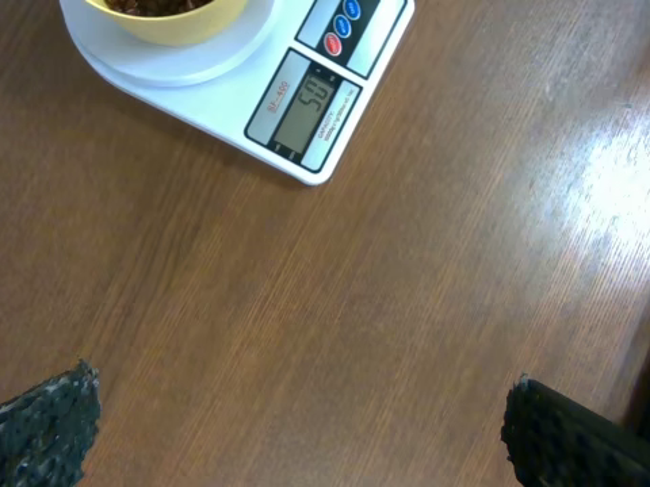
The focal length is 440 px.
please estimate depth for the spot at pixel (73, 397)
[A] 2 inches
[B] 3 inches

B

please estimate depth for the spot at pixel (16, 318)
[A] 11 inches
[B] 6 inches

A

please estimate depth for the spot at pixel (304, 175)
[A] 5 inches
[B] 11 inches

B

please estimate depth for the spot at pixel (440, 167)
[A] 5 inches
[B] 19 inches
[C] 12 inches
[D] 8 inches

C

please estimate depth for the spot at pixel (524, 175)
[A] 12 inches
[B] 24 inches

A

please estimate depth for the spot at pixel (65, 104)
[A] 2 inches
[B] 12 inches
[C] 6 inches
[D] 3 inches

B

